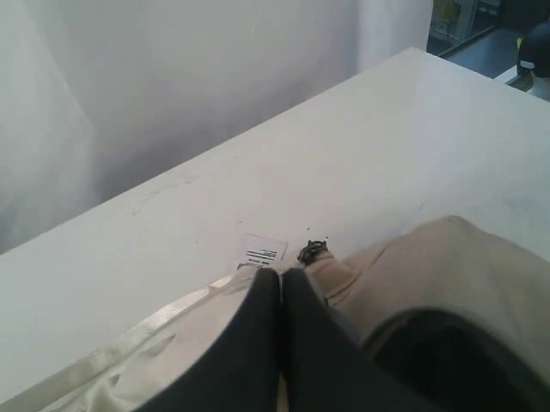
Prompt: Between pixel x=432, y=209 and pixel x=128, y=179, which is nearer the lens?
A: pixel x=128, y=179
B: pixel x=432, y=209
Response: B

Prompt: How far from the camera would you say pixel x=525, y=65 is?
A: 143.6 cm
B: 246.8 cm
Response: A

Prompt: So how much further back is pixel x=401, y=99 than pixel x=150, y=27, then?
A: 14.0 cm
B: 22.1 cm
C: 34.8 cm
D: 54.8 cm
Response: A

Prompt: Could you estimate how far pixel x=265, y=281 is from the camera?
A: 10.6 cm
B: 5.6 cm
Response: A

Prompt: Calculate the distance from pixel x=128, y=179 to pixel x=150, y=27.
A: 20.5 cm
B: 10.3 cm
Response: A

